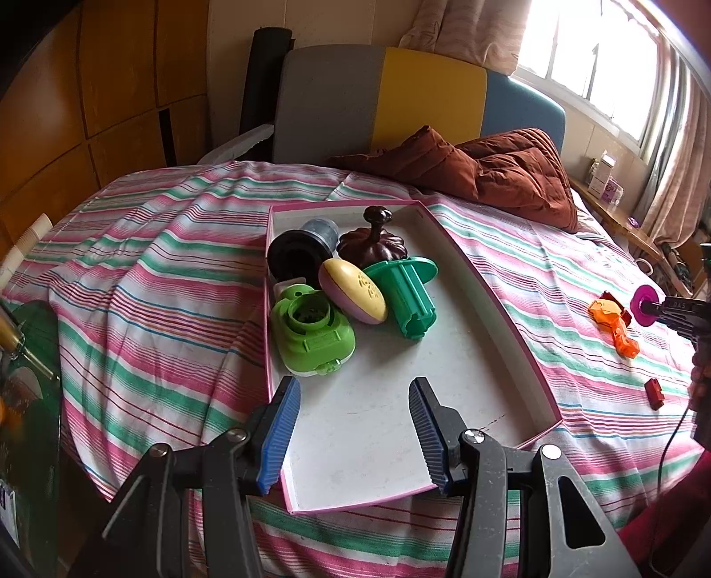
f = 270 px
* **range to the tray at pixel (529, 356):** 7.0 inches
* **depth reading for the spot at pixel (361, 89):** 28.0 inches
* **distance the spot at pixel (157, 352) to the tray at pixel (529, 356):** 11.9 inches
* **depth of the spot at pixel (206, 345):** 7.8 inches
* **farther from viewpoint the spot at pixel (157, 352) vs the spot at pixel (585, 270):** the spot at pixel (585, 270)
